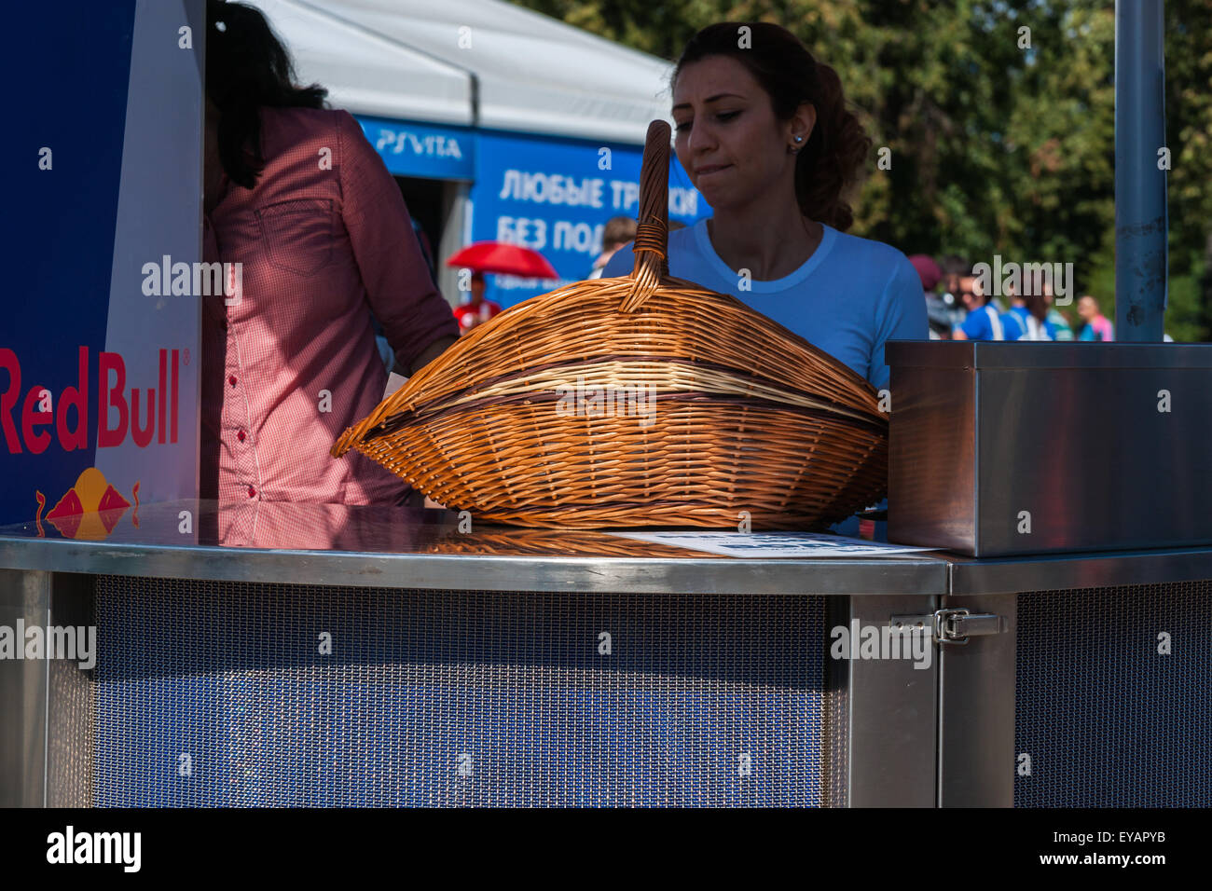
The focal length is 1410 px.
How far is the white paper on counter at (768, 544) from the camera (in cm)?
149.8
